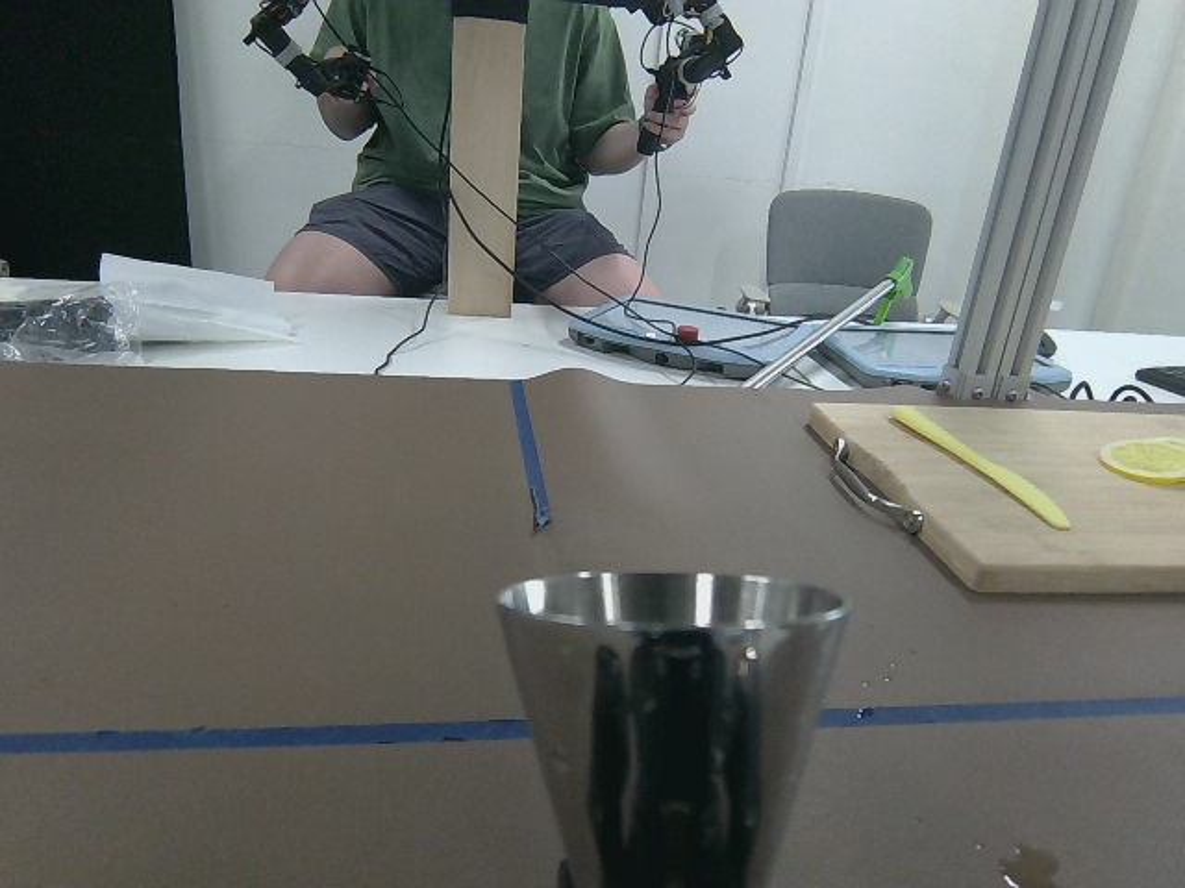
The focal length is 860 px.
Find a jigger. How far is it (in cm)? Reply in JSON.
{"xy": [673, 689], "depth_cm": 17.5}
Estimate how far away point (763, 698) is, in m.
0.18
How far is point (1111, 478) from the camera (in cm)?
55.2
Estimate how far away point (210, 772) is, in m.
0.29
